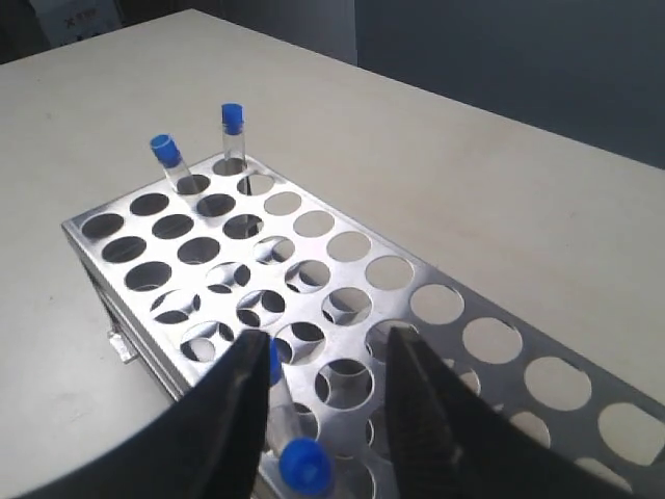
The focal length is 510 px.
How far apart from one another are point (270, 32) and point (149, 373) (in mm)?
1225

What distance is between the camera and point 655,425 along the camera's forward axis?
0.815 ft

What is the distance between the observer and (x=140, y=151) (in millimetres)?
497

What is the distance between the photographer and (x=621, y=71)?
686mm

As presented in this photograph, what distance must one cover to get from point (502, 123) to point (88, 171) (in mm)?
390

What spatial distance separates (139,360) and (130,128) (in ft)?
1.019

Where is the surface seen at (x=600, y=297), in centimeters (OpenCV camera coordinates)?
(16.4, 4.3, 31.7)

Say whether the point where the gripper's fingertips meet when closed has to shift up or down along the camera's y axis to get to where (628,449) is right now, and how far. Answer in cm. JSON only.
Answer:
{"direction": "down", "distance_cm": 7.2}

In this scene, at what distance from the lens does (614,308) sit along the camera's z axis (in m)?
0.309

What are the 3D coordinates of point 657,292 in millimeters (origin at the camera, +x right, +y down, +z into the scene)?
(199, 40, 316)

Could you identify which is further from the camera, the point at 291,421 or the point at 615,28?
the point at 615,28

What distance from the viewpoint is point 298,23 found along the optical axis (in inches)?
48.48

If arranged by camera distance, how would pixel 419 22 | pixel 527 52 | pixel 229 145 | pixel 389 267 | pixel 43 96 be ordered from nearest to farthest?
pixel 229 145
pixel 389 267
pixel 43 96
pixel 527 52
pixel 419 22

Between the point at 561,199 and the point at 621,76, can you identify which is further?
the point at 621,76

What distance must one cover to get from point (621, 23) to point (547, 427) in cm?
66.3

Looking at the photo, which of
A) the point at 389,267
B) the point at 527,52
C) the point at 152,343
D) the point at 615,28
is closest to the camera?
the point at 152,343

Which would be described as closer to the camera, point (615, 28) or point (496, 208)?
point (496, 208)

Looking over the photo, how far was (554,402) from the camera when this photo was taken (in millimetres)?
261

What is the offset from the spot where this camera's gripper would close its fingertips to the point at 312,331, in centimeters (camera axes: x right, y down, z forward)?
(-0.7, 1.1, 9.3)

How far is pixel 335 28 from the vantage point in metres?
1.126

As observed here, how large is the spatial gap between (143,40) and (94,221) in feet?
1.874

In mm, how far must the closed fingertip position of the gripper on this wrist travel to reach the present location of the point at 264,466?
62

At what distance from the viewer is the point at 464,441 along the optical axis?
0.241 feet

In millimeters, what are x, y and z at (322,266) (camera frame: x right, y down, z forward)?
(-4, 19, 245)

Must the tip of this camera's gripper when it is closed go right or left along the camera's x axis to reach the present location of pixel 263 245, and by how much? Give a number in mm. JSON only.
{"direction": "left", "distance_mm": 33}

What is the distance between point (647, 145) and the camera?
70.5cm

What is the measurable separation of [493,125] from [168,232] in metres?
0.339
